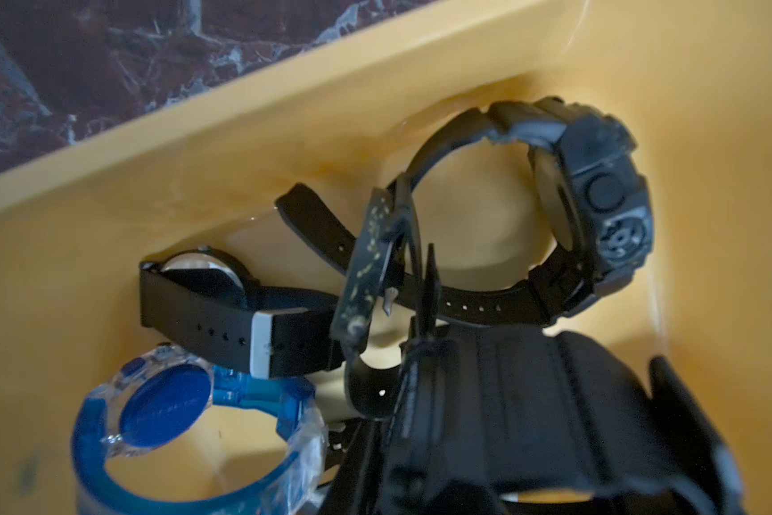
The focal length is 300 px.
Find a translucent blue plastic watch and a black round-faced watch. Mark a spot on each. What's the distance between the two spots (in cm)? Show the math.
Translucent blue plastic watch: pixel (146, 406), depth ~ 10.6 cm
Black round-faced watch: pixel (256, 330), depth ~ 9.5 cm
Difference across the image ~ 5.3 cm
Depth difference = 10.6 - 9.5 = 1.1 cm
Total distance = sqrt(difference across the image**2 + depth difference**2) = sqrt(5.3**2 + 1.1**2) = 5.4 cm
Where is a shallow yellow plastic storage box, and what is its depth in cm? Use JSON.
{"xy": [720, 79], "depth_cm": 8.2}
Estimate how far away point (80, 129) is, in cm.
11.8
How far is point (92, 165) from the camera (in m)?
0.059
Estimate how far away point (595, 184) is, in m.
0.072
